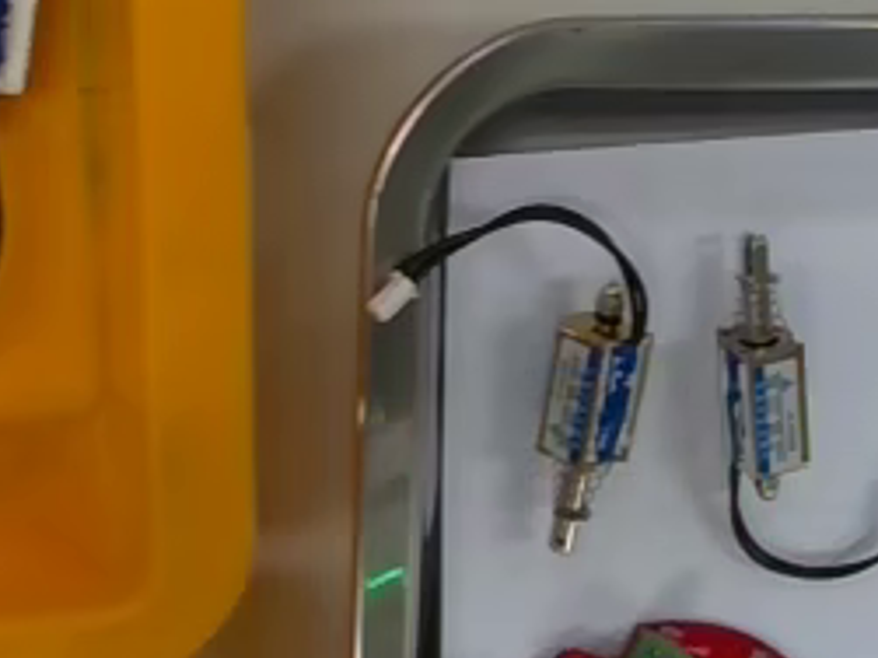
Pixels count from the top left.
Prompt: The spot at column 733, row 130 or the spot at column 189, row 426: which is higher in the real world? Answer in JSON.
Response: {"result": "spot at column 189, row 426"}

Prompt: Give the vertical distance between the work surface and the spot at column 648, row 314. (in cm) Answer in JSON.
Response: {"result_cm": 0.0}

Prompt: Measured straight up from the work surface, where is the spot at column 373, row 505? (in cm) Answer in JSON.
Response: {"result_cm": 3.1}

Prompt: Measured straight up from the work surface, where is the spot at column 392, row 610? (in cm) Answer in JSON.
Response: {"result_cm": 3.0}

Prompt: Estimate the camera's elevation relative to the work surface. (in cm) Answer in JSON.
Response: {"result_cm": 26.2}

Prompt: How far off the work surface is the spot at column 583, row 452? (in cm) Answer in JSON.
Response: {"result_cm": 1.6}

